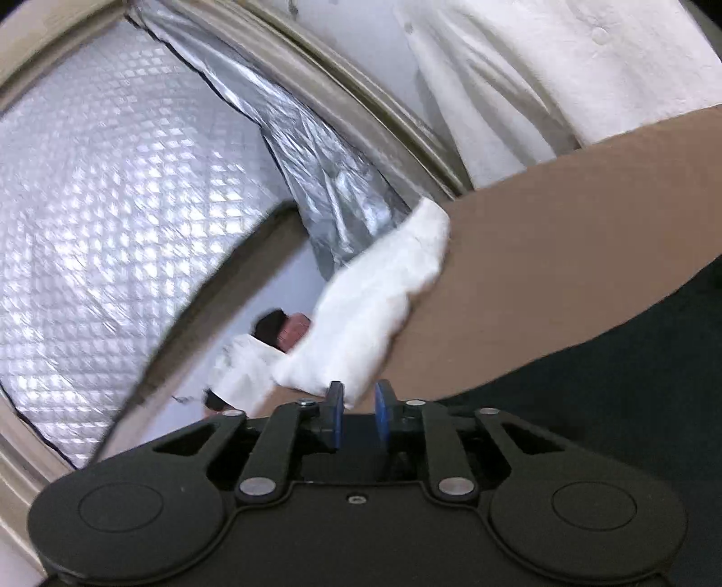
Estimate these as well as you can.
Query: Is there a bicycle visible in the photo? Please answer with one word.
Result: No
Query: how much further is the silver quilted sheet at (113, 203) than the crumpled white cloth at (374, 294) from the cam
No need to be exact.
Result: About 32 cm.
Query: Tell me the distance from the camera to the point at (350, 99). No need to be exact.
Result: Somewhere near 117 cm.
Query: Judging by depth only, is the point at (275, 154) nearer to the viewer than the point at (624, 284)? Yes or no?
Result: No.
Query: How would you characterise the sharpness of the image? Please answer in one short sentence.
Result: The image is somewhat soft, with little fine detail.
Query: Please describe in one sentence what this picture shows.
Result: A tilted view past a dark two-fingered gripper shows a brown surface with white and dark fabric on it, beside a window-like frame covered with silver quilted material.
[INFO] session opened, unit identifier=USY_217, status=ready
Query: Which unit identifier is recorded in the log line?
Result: USY_217
